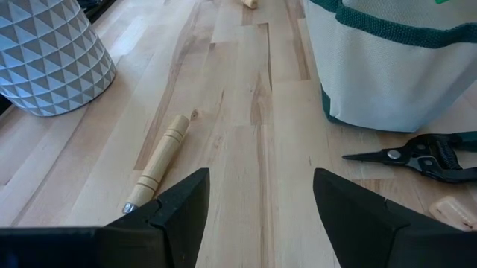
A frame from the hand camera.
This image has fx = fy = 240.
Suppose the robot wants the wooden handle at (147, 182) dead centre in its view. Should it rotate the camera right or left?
left
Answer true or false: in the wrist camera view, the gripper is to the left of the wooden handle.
false
